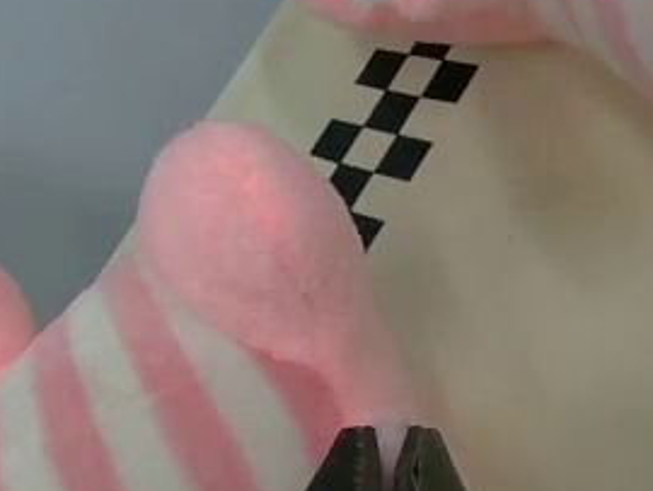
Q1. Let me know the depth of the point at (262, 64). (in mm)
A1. 297mm.

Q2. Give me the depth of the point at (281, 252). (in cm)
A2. 16.4cm.

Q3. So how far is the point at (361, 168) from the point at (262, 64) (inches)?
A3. 2.5in.

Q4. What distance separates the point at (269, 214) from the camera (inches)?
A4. 6.5in.

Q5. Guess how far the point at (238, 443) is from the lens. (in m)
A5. 0.163m.

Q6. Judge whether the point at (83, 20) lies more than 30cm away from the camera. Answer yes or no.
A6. Yes.

